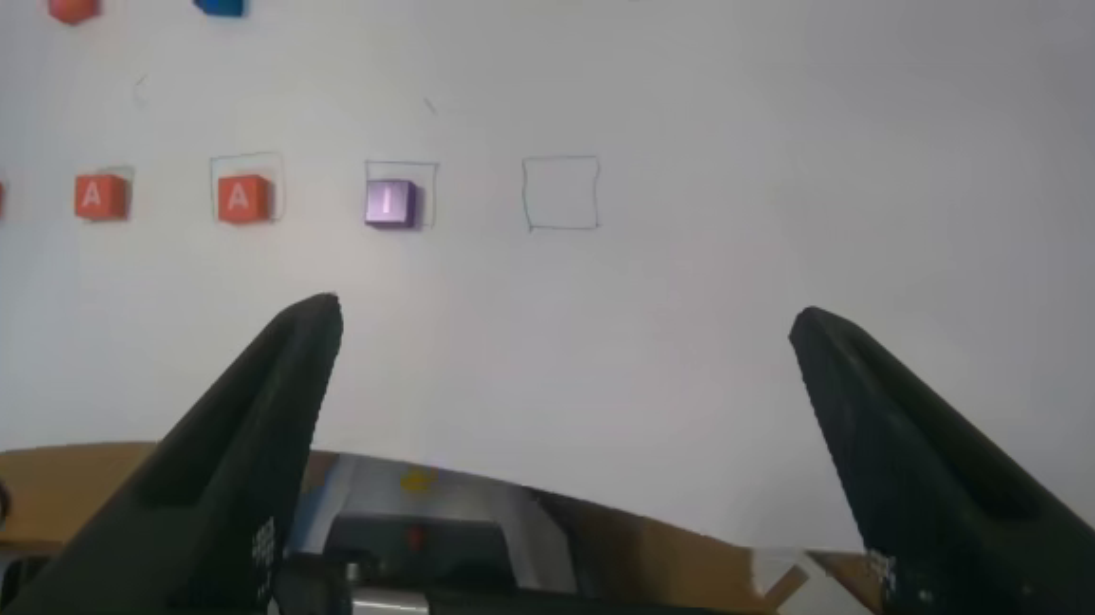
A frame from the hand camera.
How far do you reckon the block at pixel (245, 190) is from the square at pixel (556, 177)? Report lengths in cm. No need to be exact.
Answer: 22
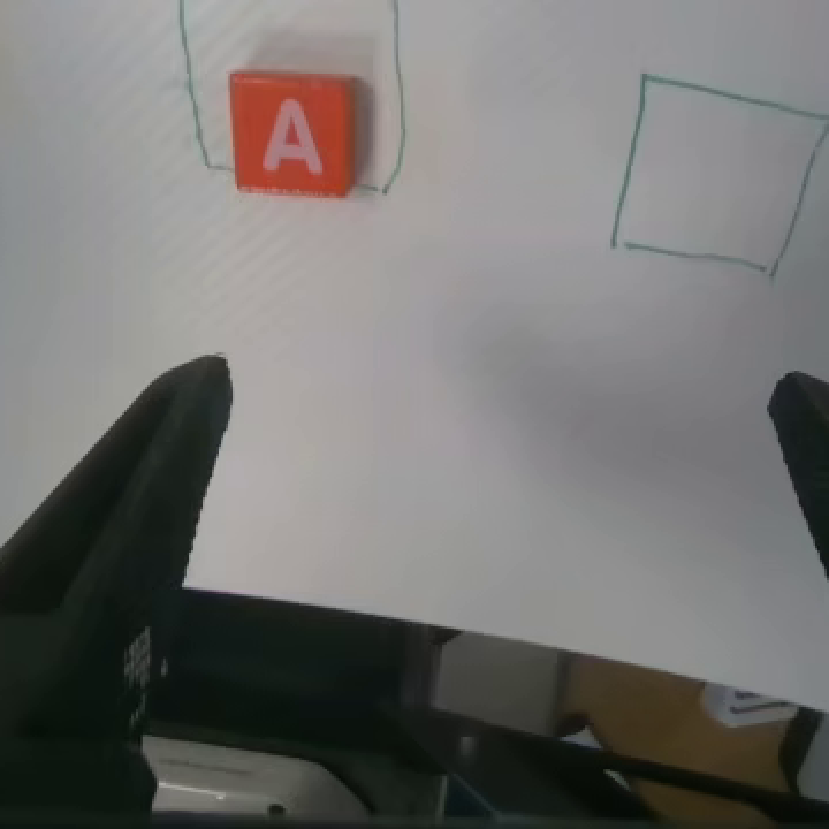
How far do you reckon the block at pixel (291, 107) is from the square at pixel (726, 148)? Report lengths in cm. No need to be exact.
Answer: 12
